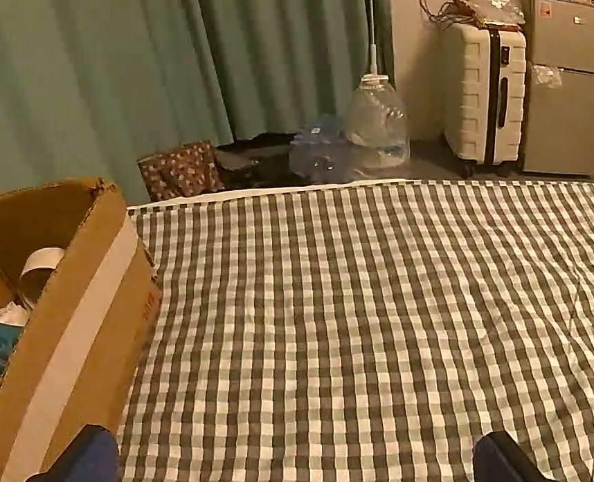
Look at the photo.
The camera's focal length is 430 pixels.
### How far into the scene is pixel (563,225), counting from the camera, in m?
0.421 metres.

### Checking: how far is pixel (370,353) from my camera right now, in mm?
334 millimetres.

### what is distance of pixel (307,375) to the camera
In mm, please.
324 millimetres.

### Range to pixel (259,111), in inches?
81.8 inches.

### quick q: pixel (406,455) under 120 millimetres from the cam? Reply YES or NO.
NO.

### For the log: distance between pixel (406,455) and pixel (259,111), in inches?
78.9 inches.

